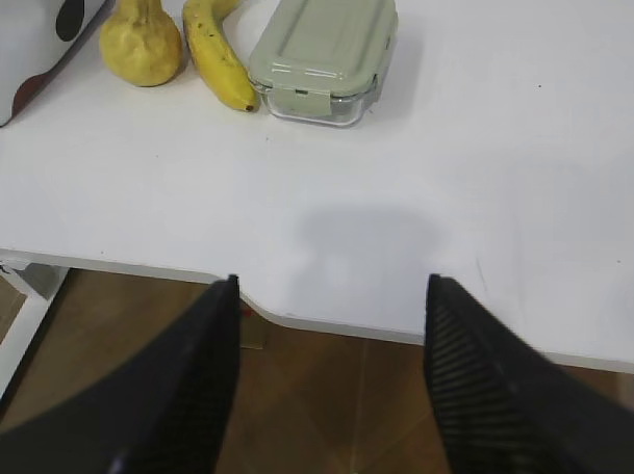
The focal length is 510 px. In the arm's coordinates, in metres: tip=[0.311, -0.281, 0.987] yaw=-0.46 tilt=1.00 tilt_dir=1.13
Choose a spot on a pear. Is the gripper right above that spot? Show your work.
Pear: pixel (141, 37)
Spot straight below the gripper: (334, 446)
Error right in the picture ≈ -0.156 m
Error up in the picture ≈ 0.313 m
Picture right, in the arm's axes = (cos(yaw), sin(yaw)) = (cos(-0.46), sin(-0.46)) = (0.896, -0.444)
Picture up, in the arm's axes = (-sin(yaw), cos(yaw)) = (0.444, 0.896)
Move = error right · picture right + error up · picture up = -0.156 · (0.896, -0.444) + 0.313 · (0.444, 0.896) = (-0.001, 0.350) m
Target = tip + move = (0.311, -0.281) + (-0.001, 0.350) = (0.310, 0.069) m
Length of the move = √((-0.001)² + 0.350²) = 0.350 m
Lined up (within 0.02 m)? 0.350 ≥ 0.02, so no
